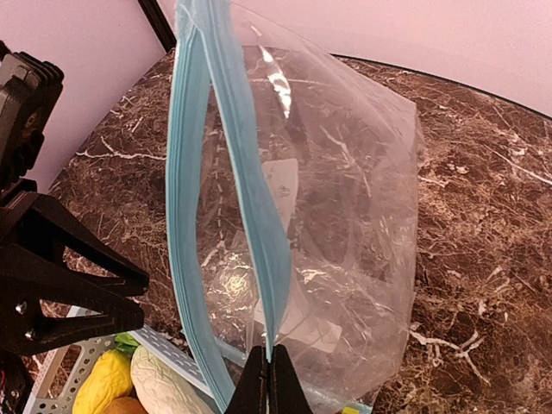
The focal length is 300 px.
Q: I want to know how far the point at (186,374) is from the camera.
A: roughly 18.7 centimetres
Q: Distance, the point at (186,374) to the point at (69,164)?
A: roughly 51.4 centimetres
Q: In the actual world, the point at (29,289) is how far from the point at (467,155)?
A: roughly 42.5 centimetres
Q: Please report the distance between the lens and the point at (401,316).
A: roughly 24.3 centimetres
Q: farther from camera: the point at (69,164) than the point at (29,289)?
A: yes
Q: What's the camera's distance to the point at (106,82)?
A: roughly 57.1 centimetres
